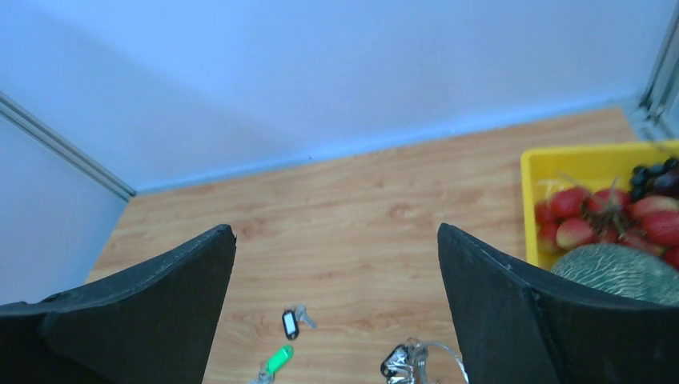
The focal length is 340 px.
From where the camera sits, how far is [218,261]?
12.9 cm

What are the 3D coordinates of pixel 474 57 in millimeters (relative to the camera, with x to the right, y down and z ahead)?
(220, -212, 543)

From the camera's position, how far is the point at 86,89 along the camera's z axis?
2.235 ft

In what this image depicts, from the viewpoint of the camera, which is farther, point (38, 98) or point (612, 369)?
point (38, 98)

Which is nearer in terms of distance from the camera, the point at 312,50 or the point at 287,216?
the point at 312,50

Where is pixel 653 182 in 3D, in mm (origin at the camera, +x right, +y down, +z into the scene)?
(363, -9, 389)

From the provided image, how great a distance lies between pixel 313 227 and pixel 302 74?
0.275m

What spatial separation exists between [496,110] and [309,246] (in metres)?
0.418

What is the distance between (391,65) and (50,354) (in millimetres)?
583

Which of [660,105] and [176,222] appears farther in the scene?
[176,222]

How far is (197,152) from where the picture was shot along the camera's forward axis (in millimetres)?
801

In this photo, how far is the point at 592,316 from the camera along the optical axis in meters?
0.057

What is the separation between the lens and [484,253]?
10.3 centimetres

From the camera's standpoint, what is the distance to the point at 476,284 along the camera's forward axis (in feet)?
0.344

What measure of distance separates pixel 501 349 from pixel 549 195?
46.9 centimetres

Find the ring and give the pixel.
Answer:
(438, 350)

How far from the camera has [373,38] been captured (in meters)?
0.537

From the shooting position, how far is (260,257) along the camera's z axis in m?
0.642
